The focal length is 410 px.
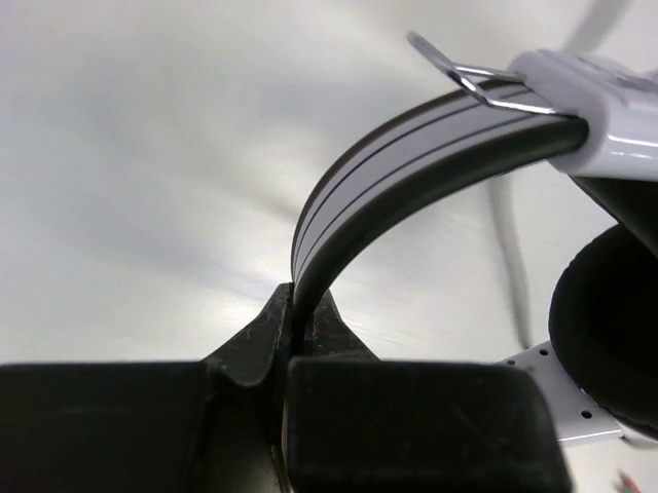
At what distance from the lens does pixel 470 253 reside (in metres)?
0.31

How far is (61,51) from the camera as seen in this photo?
0.21 meters

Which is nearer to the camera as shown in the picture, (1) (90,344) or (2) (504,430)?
(2) (504,430)

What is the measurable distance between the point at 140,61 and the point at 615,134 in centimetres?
22.6

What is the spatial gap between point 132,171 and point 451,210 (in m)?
0.22

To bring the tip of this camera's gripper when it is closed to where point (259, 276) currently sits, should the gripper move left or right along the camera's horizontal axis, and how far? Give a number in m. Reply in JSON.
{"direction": "left", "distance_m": 0.036}

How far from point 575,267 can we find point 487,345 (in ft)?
0.55

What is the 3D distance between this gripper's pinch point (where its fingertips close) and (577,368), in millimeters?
123

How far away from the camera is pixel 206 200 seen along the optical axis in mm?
251

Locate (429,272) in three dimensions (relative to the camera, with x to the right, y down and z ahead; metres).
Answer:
(0.082, 0.017, 0.306)

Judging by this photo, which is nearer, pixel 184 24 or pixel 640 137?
pixel 640 137

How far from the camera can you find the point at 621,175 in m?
0.08

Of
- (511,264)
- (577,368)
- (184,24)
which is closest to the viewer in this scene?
(577,368)

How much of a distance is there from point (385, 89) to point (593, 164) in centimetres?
19.5

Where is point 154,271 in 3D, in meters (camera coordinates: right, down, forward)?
(-0.106, 0.014, 0.256)

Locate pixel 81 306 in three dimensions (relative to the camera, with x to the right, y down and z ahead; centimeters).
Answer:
(-15.1, 3.5, 25.2)

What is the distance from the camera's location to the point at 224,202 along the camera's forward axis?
9.99 inches

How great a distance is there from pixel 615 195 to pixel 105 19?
24.3 cm

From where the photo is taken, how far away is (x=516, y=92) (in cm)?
10.0

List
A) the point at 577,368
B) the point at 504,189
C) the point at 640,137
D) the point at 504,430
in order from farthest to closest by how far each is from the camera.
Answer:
the point at 504,189 → the point at 577,368 → the point at 640,137 → the point at 504,430

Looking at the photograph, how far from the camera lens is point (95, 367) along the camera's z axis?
0.03m

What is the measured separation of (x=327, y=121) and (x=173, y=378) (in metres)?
0.24

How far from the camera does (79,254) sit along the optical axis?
0.24 m

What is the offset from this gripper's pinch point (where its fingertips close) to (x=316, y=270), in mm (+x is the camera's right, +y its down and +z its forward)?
(4, -12, -46)

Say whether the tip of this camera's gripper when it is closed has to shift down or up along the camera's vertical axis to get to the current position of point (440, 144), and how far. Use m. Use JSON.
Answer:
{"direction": "up", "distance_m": 0.042}

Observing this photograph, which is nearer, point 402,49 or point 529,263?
point 402,49

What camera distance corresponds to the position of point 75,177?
9.02 inches
